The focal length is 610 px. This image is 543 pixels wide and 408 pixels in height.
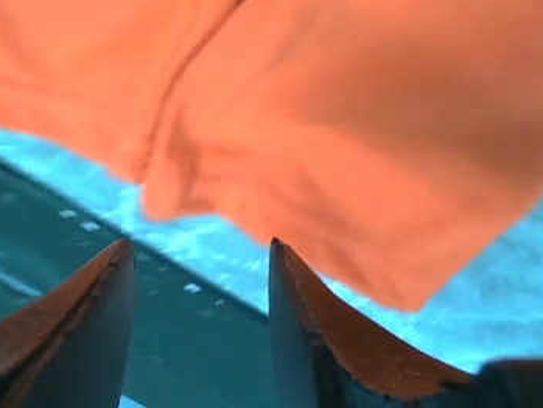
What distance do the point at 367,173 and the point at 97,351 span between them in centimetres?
12.3

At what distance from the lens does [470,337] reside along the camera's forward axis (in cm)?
24.7

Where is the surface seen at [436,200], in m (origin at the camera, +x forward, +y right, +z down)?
(0.204, 0.053, -0.001)

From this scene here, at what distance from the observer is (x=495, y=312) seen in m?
0.23

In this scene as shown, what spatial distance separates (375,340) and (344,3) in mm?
110

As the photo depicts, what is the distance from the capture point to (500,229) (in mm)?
206

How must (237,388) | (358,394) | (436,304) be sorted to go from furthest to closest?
(237,388), (436,304), (358,394)

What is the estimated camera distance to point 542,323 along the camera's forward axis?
0.760 feet

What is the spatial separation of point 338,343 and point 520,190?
0.13 m

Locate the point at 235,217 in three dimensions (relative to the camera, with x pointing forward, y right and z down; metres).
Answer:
(0.221, -0.013, 0.005)

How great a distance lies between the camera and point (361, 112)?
19.2 cm

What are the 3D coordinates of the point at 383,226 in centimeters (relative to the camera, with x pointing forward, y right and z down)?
(21.5, 3.8, 0.8)

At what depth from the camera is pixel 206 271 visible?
10.37 inches

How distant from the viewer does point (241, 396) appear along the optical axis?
1.041 ft

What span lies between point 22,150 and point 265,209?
105 millimetres

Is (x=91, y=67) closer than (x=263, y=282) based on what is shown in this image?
Yes

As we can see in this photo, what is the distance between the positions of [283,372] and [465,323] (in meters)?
0.15

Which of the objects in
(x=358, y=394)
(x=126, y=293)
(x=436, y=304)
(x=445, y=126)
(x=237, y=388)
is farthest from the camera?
(x=237, y=388)

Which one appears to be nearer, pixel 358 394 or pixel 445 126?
pixel 358 394

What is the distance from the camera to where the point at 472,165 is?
0.639ft

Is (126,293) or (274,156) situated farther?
(274,156)

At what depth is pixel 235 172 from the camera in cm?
21.1

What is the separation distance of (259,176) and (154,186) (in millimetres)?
36
